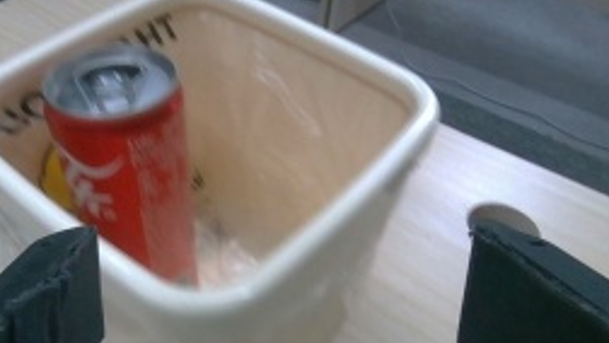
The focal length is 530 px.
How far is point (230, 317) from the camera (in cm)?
15.0
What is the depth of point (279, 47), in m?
0.262
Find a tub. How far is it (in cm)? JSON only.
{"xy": [351, 194], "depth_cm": 17.8}
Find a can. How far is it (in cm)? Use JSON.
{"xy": [126, 170], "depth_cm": 20.6}
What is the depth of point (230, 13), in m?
0.269
